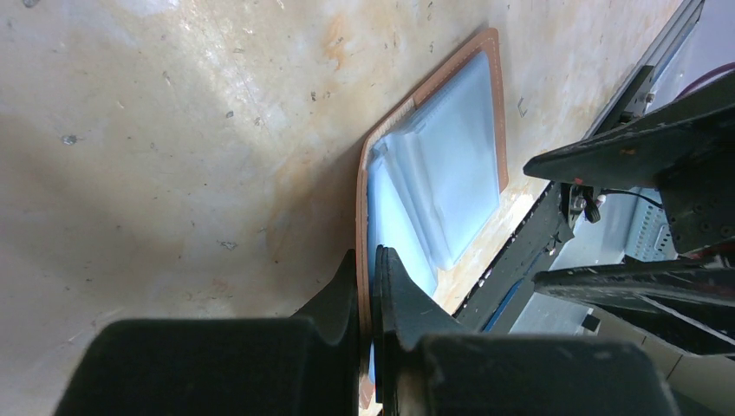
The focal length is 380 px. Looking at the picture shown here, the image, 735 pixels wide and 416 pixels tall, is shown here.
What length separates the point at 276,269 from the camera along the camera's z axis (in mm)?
134

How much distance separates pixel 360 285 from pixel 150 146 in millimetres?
66

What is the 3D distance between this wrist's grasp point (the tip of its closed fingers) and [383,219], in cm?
1.5

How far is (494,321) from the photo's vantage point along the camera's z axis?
0.324m

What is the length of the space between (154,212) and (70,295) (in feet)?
0.089

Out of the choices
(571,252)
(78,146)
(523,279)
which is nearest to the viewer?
(78,146)

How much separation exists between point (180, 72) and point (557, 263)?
0.422 metres

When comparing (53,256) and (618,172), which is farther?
(618,172)

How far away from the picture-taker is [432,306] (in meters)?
0.093

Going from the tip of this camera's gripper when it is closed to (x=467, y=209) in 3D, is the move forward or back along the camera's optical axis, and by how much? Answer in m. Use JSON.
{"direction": "forward", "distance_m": 0.053}

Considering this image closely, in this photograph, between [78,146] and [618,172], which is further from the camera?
[618,172]

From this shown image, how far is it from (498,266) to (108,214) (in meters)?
0.266

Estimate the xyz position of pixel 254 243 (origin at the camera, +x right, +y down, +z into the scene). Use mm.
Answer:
(-39, 12, 124)

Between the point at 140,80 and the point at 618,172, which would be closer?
the point at 140,80

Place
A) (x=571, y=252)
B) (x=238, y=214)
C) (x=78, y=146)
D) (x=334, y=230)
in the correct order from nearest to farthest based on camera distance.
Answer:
(x=78, y=146)
(x=238, y=214)
(x=334, y=230)
(x=571, y=252)

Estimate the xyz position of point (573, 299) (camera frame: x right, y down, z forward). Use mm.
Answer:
(91, 42, 169)

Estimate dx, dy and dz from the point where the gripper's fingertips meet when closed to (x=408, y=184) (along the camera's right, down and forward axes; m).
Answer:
(0.015, -0.030, 0.011)

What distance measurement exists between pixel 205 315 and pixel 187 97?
0.224 ft

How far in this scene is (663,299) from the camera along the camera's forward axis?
5.88 inches

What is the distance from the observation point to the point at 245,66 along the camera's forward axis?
0.101 metres

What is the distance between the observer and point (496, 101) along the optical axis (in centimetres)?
20.1

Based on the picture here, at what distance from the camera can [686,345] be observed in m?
0.165

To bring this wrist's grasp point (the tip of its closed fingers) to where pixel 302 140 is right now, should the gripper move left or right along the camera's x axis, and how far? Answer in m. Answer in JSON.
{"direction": "left", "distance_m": 0.023}

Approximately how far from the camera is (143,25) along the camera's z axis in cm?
8.2

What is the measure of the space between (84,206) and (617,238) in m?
0.771

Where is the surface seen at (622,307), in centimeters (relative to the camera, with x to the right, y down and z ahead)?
(11.3, 4.5, 16.8)

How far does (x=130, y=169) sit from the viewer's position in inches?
3.55
